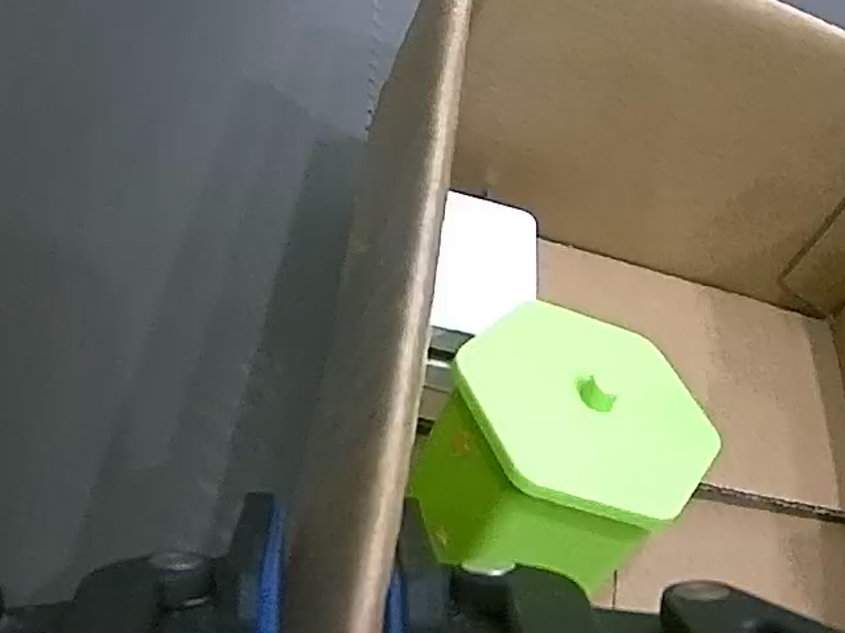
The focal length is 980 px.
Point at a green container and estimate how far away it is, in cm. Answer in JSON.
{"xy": [569, 441], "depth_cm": 17.5}
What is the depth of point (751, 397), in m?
0.256
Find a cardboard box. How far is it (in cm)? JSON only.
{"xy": [825, 226], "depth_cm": 25.2}
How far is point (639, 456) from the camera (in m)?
0.177
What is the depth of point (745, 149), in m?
0.237
